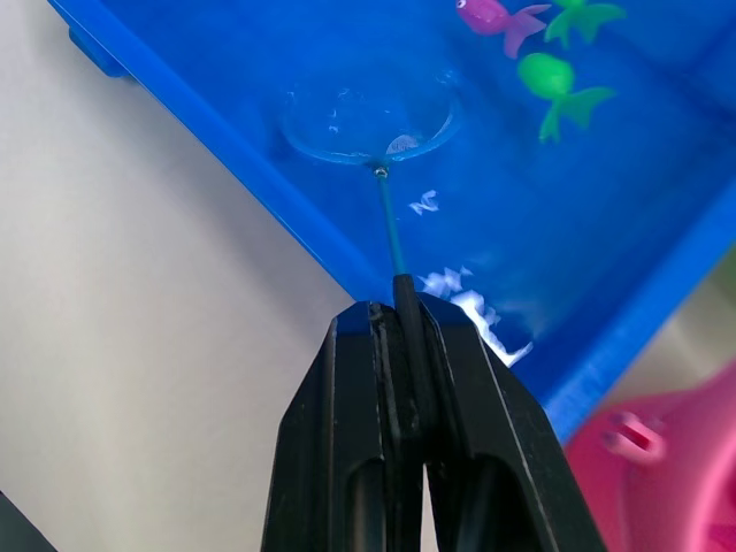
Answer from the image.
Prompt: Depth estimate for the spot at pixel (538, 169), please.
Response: 18.8 cm.

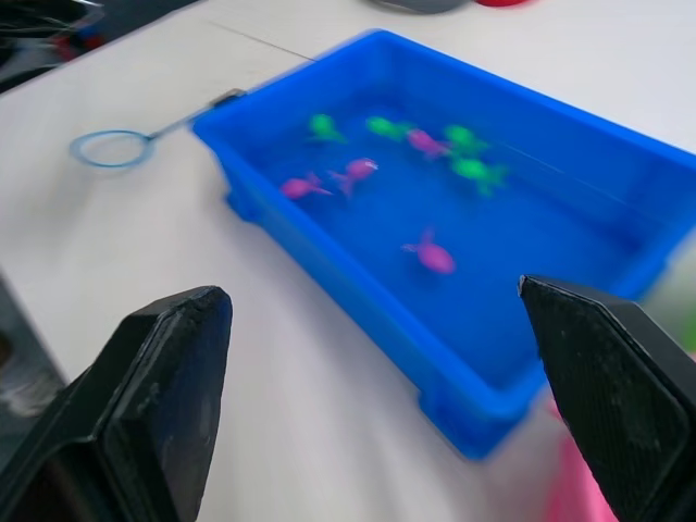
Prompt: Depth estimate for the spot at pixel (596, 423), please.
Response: 7.1 cm.

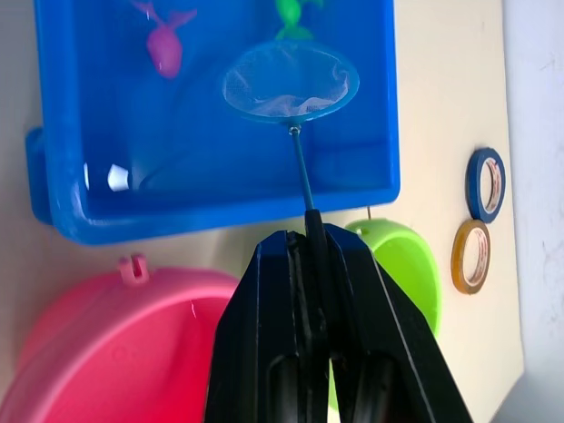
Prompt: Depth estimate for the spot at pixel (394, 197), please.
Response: 23.9 cm.

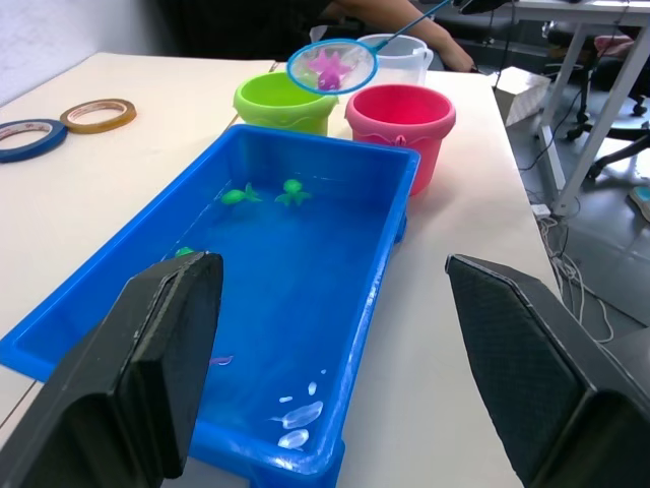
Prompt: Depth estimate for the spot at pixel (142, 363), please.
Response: 5.6 cm.

